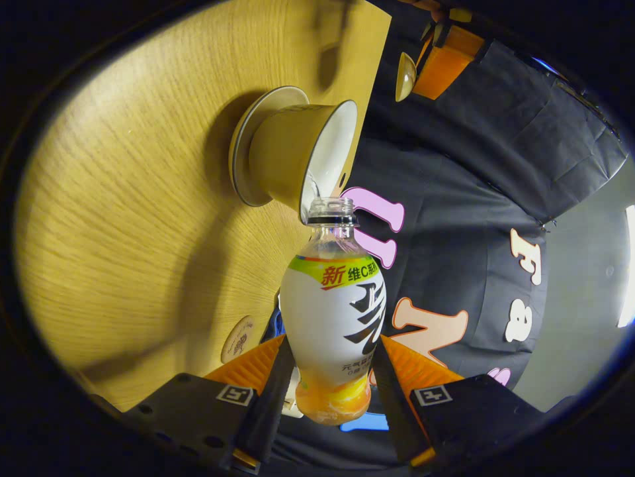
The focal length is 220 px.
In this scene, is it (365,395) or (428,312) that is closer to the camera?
(365,395)

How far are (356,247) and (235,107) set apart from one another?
0.344 feet

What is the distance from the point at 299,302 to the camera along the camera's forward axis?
0.338ft

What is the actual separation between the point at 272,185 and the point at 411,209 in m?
0.984

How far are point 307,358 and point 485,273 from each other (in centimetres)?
106.0

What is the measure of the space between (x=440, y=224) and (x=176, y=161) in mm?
1067

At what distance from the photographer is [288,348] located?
0.388 feet

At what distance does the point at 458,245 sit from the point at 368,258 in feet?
3.221

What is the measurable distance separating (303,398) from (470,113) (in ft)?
4.071

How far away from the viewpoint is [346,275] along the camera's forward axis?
0.331 ft

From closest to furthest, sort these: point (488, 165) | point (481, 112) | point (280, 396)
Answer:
point (280, 396), point (481, 112), point (488, 165)

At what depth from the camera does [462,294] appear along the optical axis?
2.397ft

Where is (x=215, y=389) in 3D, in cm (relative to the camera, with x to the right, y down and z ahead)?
(-4.4, 7.0, 5.9)

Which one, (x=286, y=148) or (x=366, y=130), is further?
(x=366, y=130)

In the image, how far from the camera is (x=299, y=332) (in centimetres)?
10.5

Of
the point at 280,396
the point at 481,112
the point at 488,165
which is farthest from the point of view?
the point at 488,165

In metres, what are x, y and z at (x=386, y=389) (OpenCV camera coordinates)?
(0.032, 0.083, 0.075)

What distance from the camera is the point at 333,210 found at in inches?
4.48

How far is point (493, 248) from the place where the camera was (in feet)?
2.762

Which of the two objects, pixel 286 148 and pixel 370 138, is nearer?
pixel 286 148

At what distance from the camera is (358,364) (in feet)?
0.339

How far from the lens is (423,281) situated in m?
0.772

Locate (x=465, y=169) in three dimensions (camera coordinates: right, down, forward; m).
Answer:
(0.821, -0.449, 0.928)
